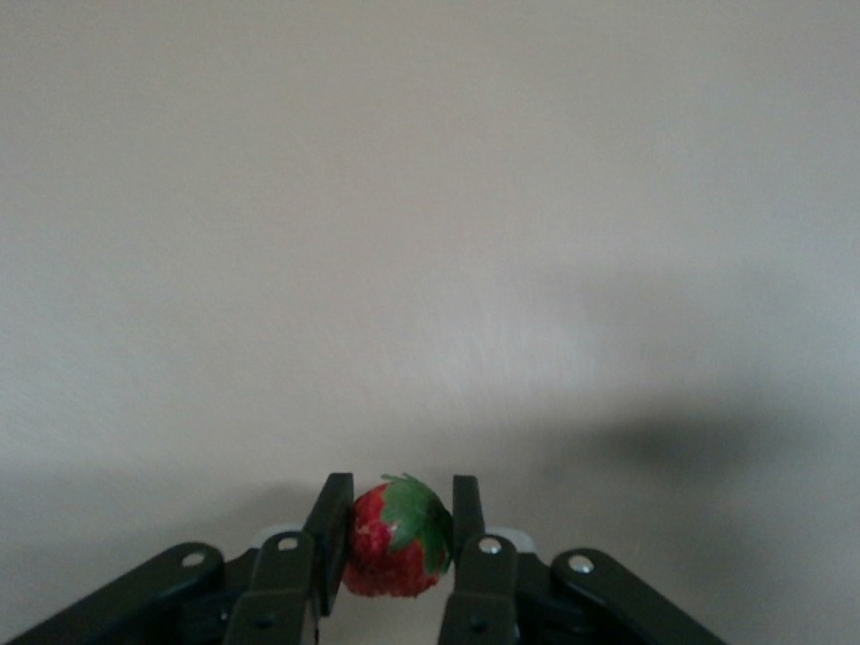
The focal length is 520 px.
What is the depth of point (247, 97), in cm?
22.1
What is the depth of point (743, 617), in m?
0.231
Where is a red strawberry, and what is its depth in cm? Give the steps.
Location: (390, 544)
Endpoints: (393, 596), (411, 478)
Span in the image = sqrt((411 - 393)^2 + (596 - 478)^2) = 119 px
Physical span: about 3.1 cm
Depth = focal length * physical span / span in the image = 520 * 3.1 / 119 = 13.5 cm
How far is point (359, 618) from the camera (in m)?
0.192
